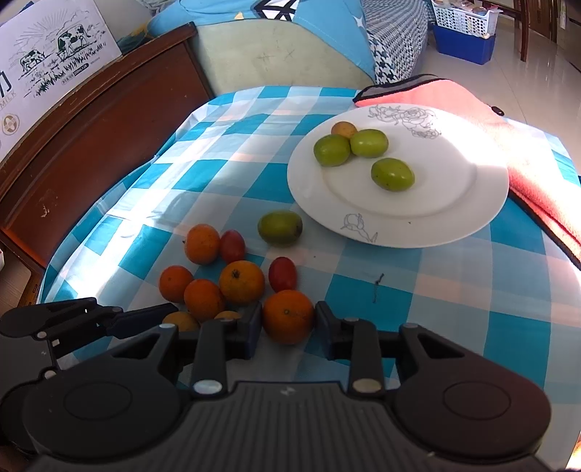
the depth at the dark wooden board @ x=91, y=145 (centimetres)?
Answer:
I'd estimate 29.8 centimetres.
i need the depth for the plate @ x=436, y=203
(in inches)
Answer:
Close to 7.3 inches.
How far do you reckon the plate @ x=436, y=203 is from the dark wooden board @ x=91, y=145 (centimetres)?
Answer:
roughly 42.9 centimetres
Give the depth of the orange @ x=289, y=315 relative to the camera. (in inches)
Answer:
About 5.1 inches.
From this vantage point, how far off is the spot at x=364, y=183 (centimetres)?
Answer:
Roughly 22.2 centimetres from the viewpoint.
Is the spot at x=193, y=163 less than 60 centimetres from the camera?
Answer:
Yes.
